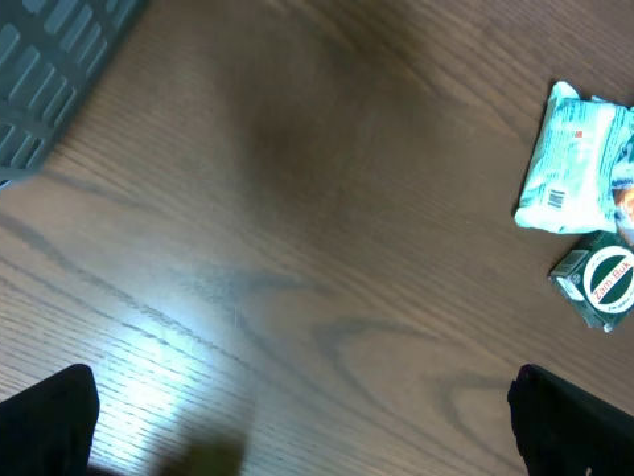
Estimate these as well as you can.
Please say whether the round logo at (612, 279) lies to the right of the robot's hand.
1: Yes 2: No
1
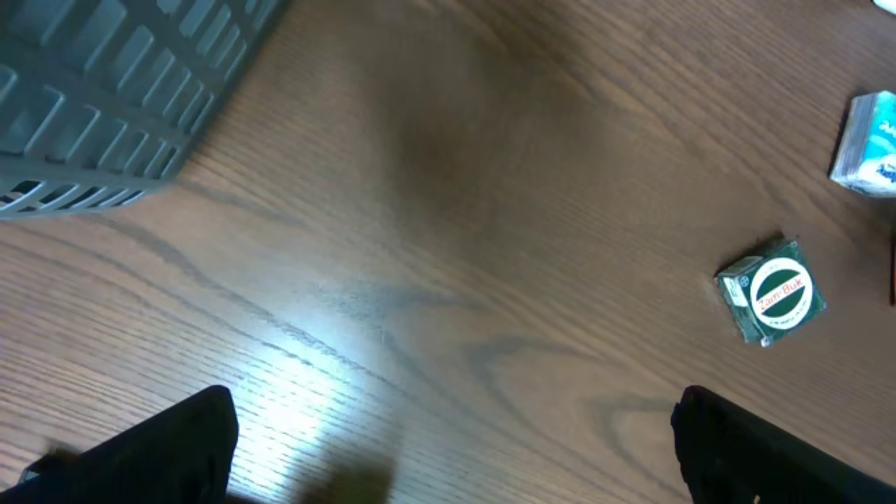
Please say whether the green packet at (766, 284) lies to the right of the robot's hand.
1: Yes 2: No
1
